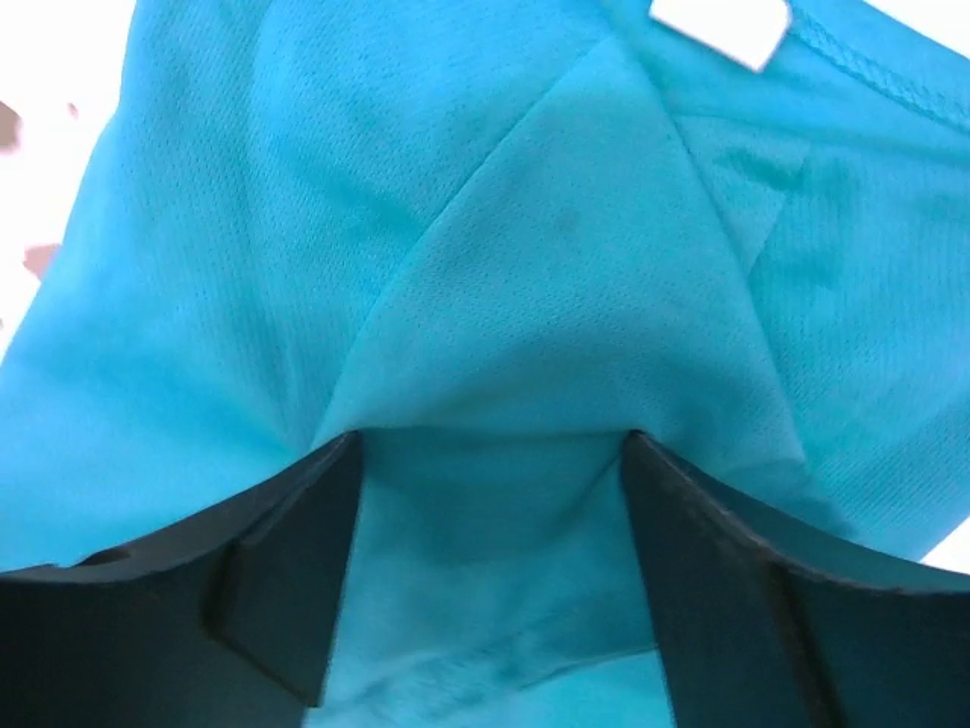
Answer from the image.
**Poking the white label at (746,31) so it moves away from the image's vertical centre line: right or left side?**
left

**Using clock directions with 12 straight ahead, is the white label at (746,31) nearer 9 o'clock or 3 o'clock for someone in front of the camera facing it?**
9 o'clock

